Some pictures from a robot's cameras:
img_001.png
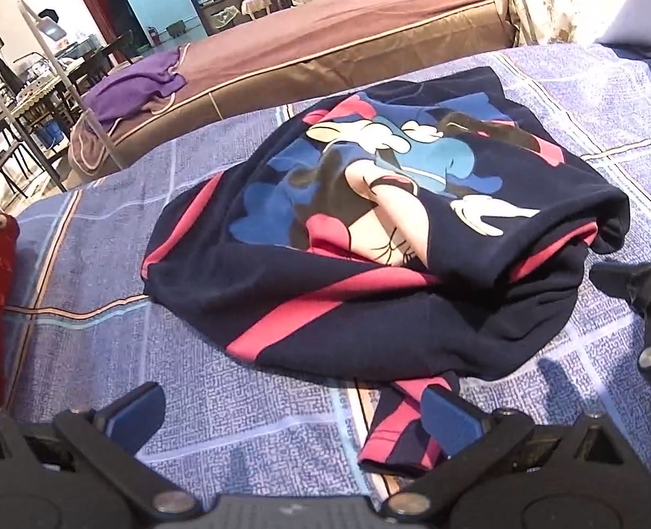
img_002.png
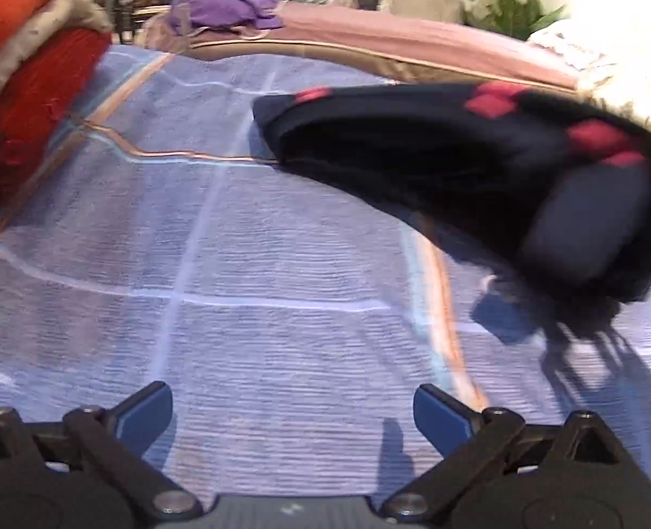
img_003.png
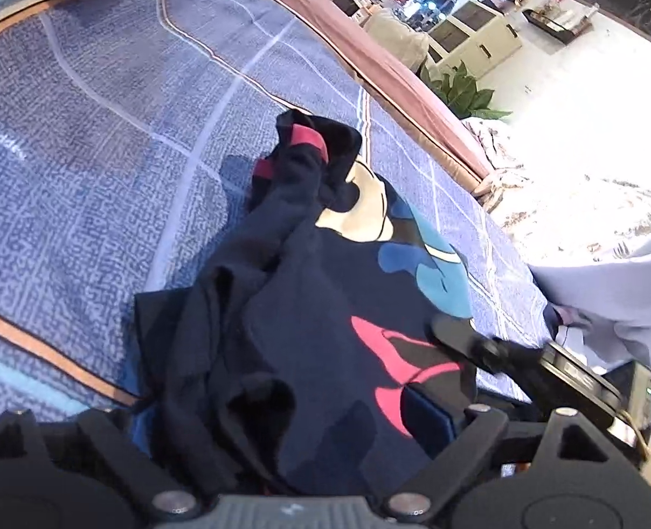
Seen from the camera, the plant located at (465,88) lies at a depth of 85.4 in.
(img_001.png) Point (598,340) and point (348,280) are 7.0 in apart.
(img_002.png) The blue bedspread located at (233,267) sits 10.0 in from the camera.
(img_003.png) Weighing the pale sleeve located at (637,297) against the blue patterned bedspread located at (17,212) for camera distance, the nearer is the blue patterned bedspread.
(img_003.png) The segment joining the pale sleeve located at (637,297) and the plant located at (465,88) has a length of 75.9 in.
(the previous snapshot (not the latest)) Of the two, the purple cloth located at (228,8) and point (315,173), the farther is the purple cloth located at (228,8).
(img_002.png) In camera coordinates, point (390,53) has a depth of 33.2 in.
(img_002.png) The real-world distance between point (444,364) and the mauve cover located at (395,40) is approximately 35.0 in.
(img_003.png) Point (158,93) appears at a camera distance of 9.3 in.
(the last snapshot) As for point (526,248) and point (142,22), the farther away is point (526,248).
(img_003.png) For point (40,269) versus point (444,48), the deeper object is point (444,48).
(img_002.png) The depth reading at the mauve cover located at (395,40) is 33.8 in.
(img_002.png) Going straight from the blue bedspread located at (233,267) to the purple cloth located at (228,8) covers 33.2 in.
